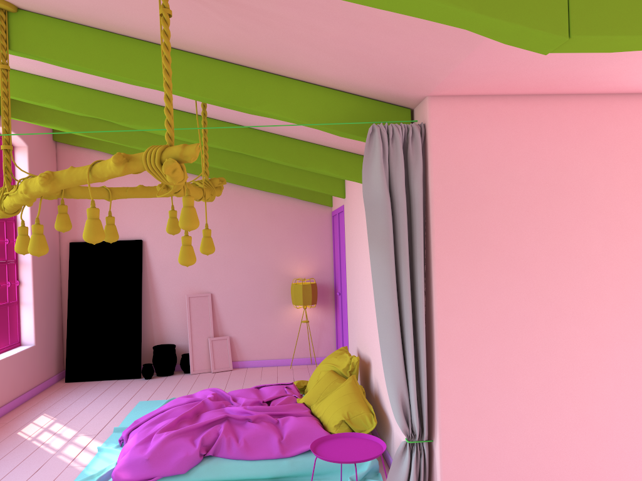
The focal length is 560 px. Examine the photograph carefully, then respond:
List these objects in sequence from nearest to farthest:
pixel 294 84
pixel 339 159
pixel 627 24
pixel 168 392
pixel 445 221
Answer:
pixel 627 24
pixel 445 221
pixel 294 84
pixel 339 159
pixel 168 392

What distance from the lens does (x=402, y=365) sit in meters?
3.50

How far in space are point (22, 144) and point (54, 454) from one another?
457 cm

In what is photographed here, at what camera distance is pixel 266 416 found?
520cm

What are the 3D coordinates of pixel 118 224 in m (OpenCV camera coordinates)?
(-3.33, -0.37, 9.16)

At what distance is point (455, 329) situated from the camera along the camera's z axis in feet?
11.3

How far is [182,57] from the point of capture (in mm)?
3633

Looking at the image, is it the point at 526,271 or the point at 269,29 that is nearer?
the point at 269,29

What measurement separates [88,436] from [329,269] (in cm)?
460

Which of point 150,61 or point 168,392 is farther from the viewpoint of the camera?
point 168,392

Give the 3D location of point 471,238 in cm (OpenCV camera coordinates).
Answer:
(94, -5, 345)

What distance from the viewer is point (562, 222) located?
3499mm

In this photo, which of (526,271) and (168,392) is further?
(168,392)

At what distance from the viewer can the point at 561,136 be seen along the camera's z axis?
3.50 metres

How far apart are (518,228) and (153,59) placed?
258cm

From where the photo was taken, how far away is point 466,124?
3.45m

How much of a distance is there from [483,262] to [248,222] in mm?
6295

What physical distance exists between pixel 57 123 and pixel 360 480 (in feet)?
19.1

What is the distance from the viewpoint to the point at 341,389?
214 inches

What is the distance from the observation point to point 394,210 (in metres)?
3.52

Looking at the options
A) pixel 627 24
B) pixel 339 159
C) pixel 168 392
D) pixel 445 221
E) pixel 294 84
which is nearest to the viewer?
pixel 627 24

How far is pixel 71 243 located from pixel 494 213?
758cm

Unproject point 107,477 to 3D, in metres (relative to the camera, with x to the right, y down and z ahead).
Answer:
(-1.91, 2.06, 4.97)
